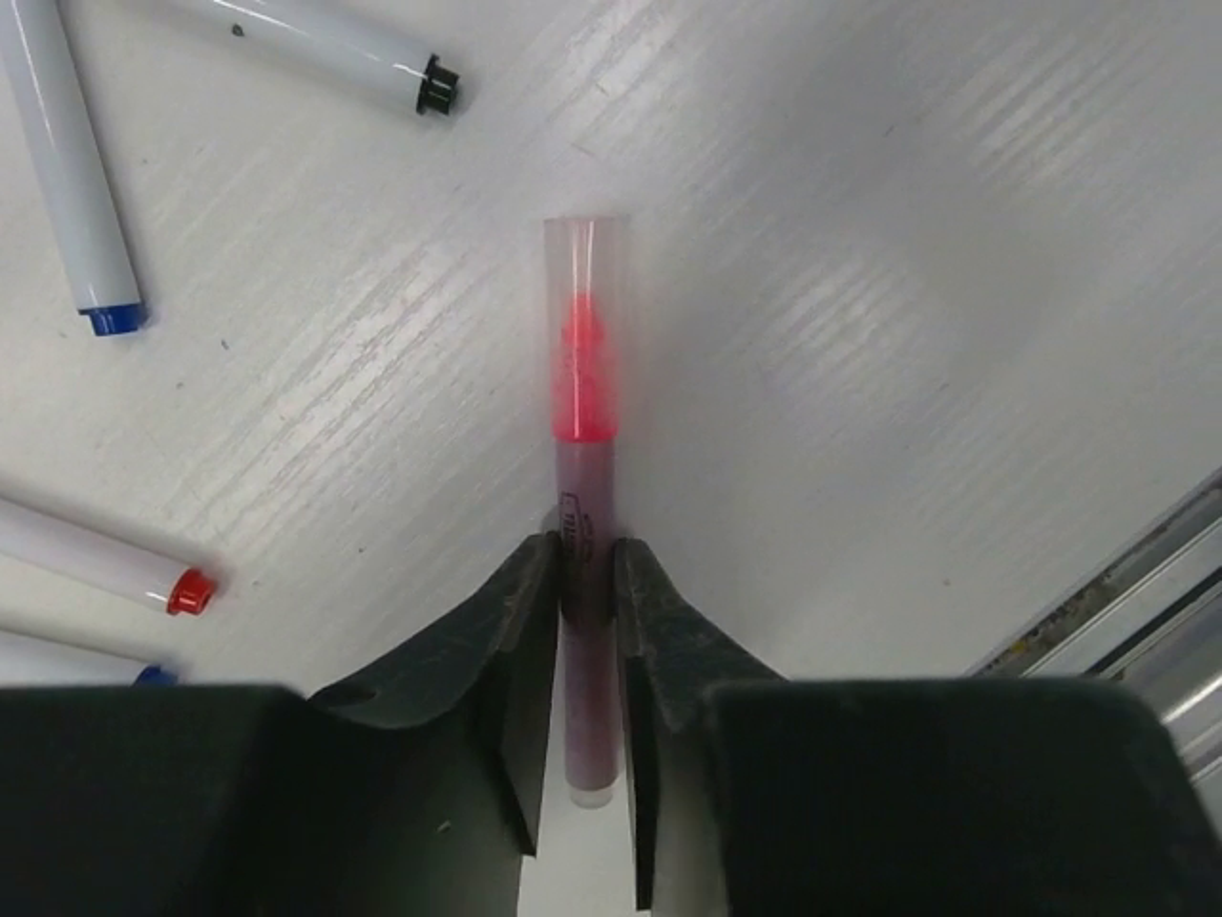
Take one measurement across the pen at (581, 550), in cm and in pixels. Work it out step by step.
True size: about 11.8 cm
Endpoints: (581, 218), (581, 805)
Size in pixels = 805 - 218 = 587 px
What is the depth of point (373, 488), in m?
0.146
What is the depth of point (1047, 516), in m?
0.149
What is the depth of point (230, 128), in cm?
12.7
